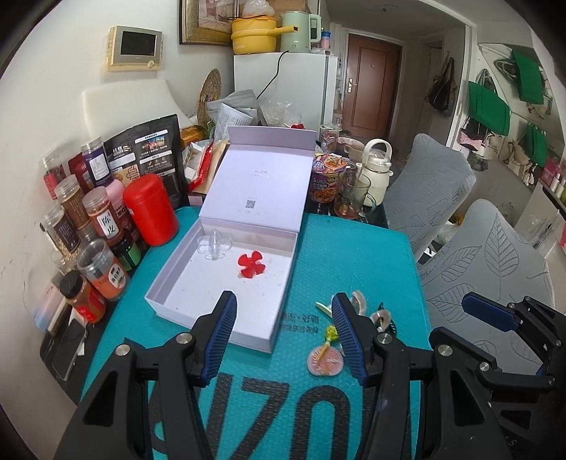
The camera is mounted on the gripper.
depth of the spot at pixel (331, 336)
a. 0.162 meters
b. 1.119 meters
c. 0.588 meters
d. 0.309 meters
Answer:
d. 0.309 meters
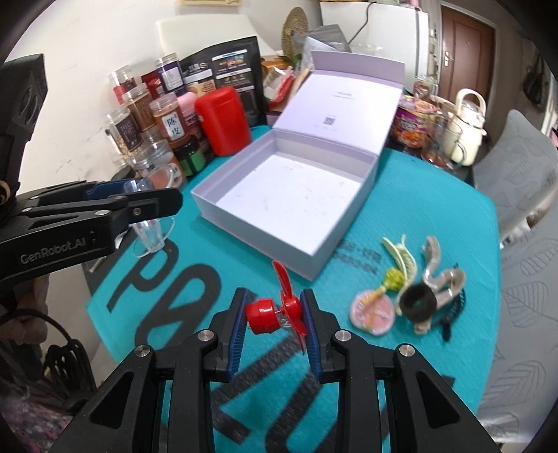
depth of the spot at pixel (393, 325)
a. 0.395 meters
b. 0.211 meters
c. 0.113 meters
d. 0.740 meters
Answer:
b. 0.211 meters
